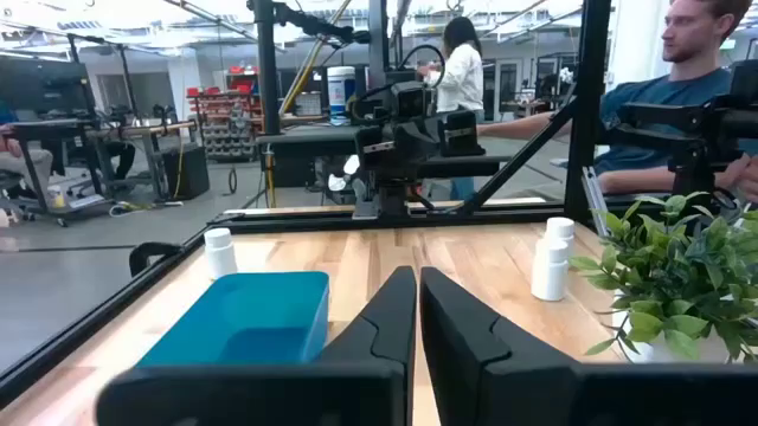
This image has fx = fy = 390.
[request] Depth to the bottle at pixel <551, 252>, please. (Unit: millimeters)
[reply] Approximately 486 mm
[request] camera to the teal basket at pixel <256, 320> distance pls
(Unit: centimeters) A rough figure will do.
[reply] Approximately 46 cm
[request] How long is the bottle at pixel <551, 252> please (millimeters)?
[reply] Approximately 79 mm
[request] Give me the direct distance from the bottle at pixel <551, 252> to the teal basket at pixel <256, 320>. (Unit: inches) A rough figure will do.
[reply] Approximately 15 in
